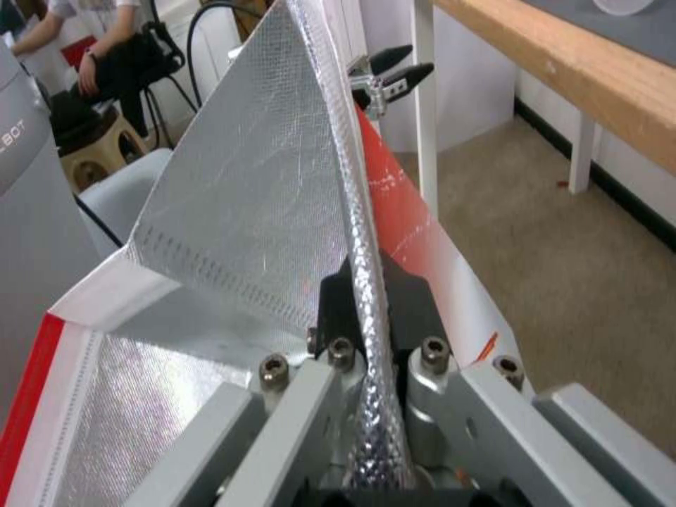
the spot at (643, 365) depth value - 795 mm.
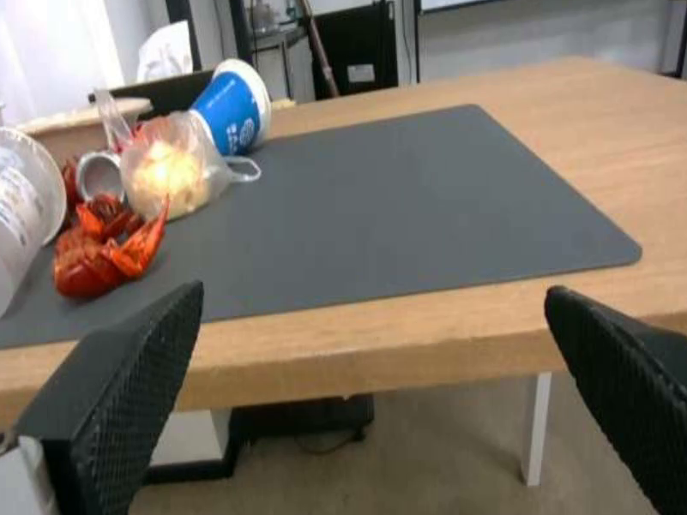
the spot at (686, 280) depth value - 183 mm.
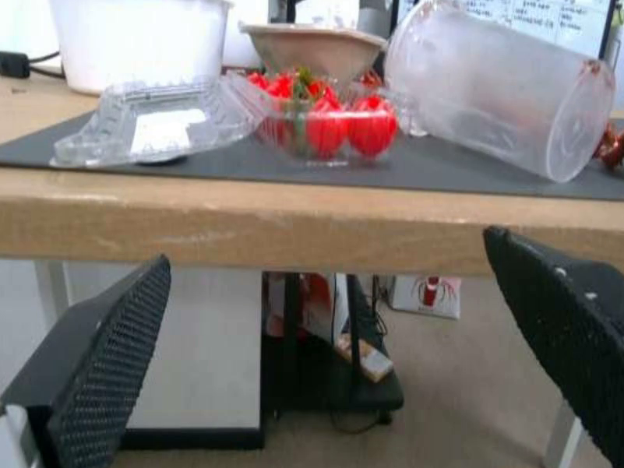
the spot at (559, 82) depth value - 210 mm.
